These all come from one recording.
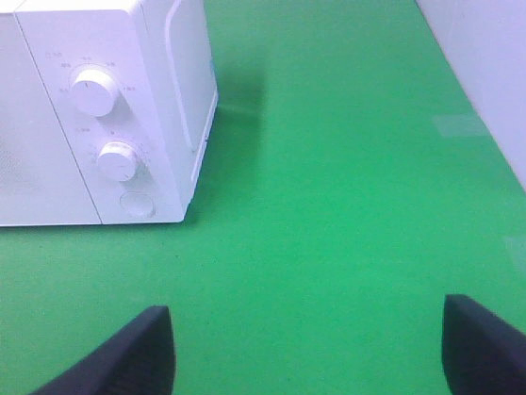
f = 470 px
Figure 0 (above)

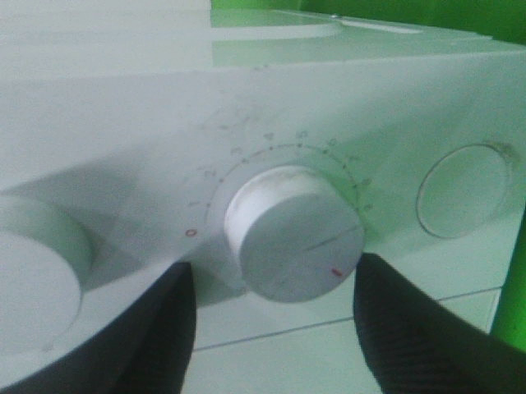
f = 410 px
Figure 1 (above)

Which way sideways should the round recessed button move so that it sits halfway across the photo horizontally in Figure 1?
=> left
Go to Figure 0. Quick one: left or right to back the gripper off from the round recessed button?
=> right
